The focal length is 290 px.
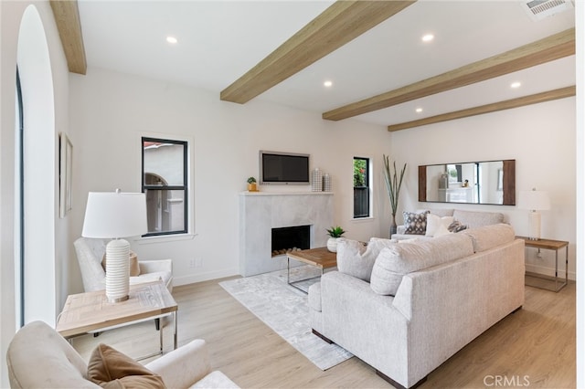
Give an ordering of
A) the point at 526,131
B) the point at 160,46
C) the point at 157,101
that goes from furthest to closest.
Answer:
the point at 526,131, the point at 157,101, the point at 160,46

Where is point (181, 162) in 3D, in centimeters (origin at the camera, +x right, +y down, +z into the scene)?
(-160, -47, 412)

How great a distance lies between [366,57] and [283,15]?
1176 mm

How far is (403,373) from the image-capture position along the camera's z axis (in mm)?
1874

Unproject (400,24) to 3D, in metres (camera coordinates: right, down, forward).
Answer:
(0.95, -1.49, 2.51)

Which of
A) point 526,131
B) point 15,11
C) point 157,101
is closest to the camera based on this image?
point 15,11

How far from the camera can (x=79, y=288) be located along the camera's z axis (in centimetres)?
332

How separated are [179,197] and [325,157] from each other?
281 centimetres

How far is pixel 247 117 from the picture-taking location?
4.59 meters

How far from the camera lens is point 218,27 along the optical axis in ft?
8.49

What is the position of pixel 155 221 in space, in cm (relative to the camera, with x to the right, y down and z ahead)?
(-190, 37, 398)

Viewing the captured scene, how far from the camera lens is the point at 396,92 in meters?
4.14

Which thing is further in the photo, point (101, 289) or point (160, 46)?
point (160, 46)

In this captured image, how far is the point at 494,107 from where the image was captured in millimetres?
4793

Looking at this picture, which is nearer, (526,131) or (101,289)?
(101,289)

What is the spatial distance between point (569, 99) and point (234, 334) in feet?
18.1

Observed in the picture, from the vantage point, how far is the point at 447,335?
6.98 feet

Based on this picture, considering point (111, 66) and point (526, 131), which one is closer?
point (111, 66)

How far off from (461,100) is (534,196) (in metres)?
1.81

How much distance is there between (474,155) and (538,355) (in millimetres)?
3781

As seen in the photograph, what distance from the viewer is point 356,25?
7.52 feet

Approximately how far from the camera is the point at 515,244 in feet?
9.61

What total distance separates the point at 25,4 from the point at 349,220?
5428 millimetres
